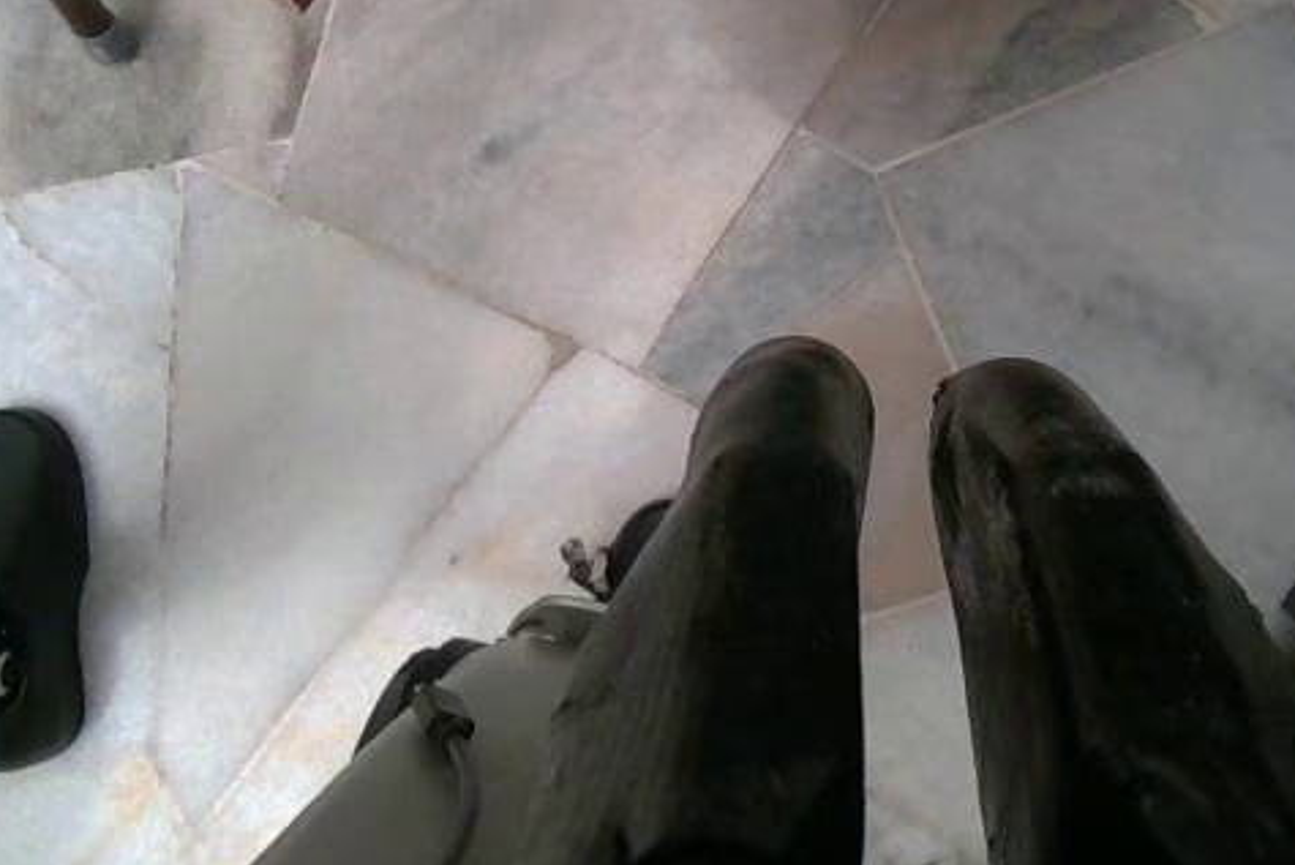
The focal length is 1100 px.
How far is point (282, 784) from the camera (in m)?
0.62
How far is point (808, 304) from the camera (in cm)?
64.4
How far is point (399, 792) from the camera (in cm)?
20.9
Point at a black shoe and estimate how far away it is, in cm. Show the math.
Pixel: (9, 577)
Endpoints: (14, 407), (14, 768)
Apparent size = 768 - 407 = 361 px
Physical size ≈ 19.2 cm
Depth = focal length × physical size / apparent size = 1100 × 19.2 / 361 = 58.5 cm
